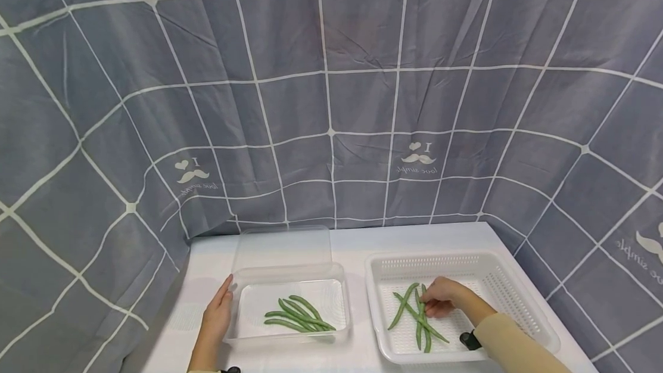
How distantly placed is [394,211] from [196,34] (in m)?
0.708

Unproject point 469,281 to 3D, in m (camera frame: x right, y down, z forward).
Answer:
(0.368, 0.281, 0.751)

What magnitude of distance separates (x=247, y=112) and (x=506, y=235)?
0.849m

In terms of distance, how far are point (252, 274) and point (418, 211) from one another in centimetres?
53.9

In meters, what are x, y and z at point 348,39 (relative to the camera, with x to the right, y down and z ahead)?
(0.034, -0.330, 0.568)

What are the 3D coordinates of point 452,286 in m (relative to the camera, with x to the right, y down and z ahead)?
(0.252, 0.231, 0.584)

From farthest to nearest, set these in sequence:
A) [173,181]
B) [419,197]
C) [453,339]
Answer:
[419,197] → [173,181] → [453,339]

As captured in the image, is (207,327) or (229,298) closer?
(207,327)

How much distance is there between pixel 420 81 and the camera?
0.617 m

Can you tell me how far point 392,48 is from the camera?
58.0cm

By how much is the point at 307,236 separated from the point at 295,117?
1.402ft

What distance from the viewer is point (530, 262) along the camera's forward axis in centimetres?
79.8

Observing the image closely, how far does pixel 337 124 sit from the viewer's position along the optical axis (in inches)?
27.53

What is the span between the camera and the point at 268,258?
82.6cm

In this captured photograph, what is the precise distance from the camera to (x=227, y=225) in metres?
0.894

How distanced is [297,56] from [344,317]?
2.198 feet

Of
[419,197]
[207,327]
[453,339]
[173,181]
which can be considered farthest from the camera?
[419,197]

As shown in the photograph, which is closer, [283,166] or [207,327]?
[207,327]

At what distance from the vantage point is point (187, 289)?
29.70 inches

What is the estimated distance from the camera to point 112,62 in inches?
20.33

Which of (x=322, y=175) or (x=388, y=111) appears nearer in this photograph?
(x=388, y=111)

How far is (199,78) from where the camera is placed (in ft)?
1.967

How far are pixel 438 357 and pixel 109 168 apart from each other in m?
0.713
